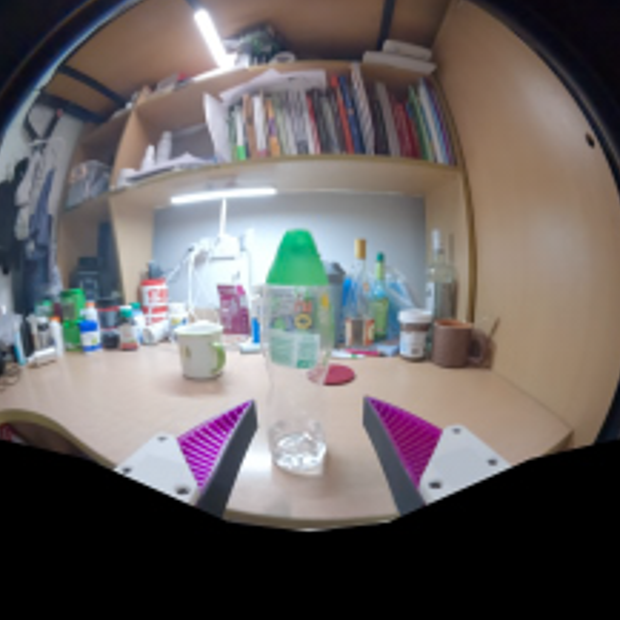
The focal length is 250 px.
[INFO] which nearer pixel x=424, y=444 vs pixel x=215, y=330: pixel x=424, y=444
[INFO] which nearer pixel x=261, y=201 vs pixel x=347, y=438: pixel x=347, y=438
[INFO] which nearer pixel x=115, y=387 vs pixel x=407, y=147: pixel x=115, y=387
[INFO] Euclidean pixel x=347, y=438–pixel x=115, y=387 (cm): 40.7
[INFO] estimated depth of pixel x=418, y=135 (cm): 49.9
